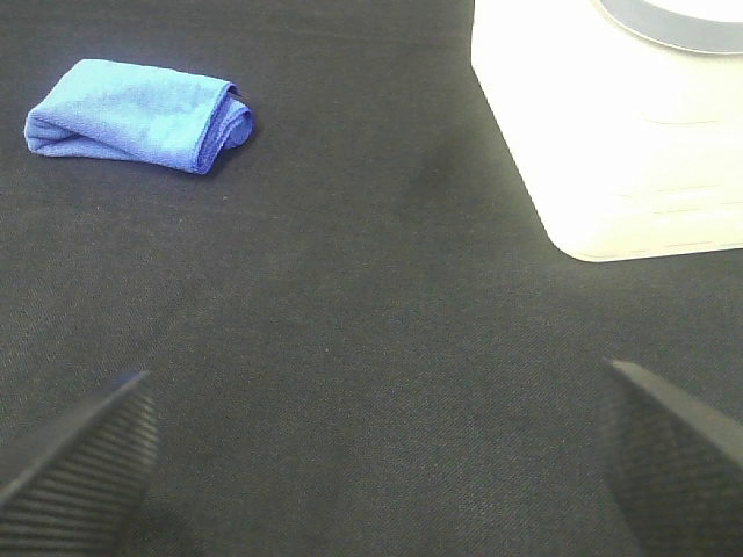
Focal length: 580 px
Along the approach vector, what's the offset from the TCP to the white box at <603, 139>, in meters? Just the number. 0.234
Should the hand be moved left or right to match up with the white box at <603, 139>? right
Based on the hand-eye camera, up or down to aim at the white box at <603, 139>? up
